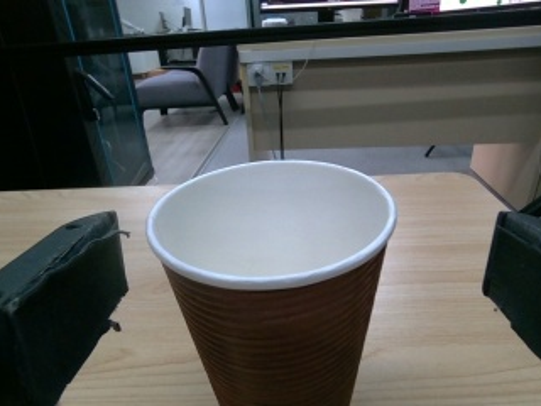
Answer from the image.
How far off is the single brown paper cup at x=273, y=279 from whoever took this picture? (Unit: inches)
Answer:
approximately 3.7 in
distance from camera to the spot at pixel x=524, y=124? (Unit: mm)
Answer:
approximately 1399 mm
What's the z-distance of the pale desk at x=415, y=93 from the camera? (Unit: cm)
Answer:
approximately 137.9 cm
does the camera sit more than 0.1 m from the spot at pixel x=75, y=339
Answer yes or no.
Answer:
no
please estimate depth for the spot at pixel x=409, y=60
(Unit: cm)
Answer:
approximately 132.3 cm
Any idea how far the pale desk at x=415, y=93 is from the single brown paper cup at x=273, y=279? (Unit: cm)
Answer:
approximately 146.0 cm
